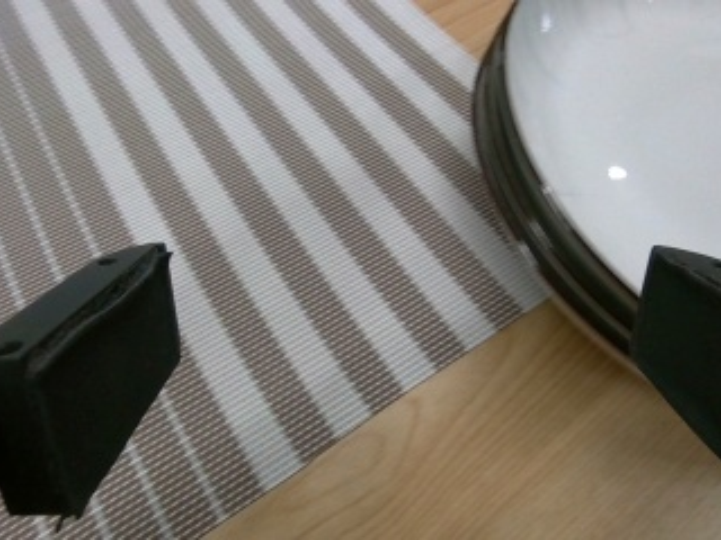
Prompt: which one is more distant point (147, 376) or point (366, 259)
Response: Point (366, 259) is more distant.

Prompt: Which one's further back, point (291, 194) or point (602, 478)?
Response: Point (291, 194) lies farther out.

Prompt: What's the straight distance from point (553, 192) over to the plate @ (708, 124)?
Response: ~98 millimetres

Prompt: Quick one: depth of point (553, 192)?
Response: Its depth is about 118 millimetres.

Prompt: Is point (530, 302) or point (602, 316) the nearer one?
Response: It's point (602, 316).

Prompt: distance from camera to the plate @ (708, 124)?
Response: About 169 millimetres from the camera.

